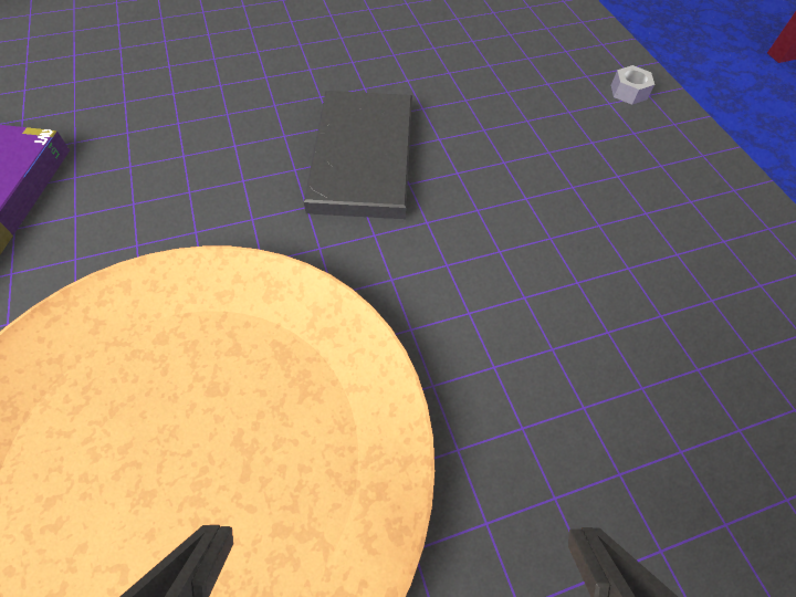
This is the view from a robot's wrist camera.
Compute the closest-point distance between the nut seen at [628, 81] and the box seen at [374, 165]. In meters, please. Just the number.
0.098
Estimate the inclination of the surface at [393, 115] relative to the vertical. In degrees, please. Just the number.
90
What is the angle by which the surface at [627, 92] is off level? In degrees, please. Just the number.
89
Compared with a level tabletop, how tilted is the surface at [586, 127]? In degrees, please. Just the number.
0
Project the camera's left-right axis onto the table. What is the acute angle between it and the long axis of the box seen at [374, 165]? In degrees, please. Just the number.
87
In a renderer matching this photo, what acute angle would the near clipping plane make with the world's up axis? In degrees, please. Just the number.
58
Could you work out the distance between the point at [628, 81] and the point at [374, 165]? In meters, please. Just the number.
0.131
